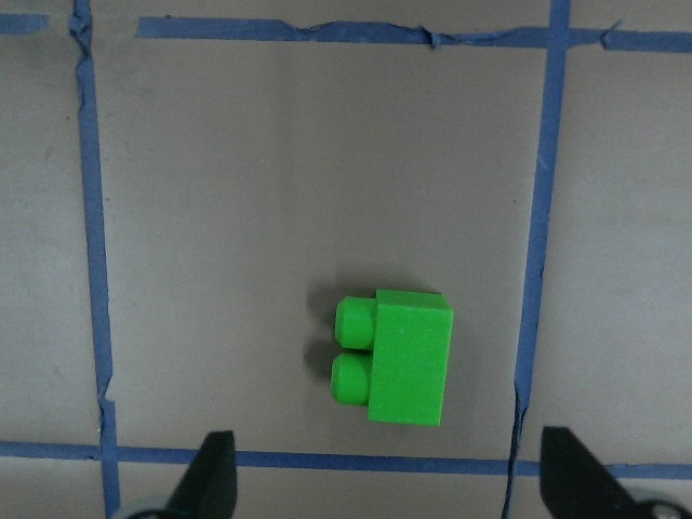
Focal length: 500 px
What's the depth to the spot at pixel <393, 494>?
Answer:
305 mm
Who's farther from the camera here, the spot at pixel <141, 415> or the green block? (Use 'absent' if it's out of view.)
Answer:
The spot at pixel <141, 415>
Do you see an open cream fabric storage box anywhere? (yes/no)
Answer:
No
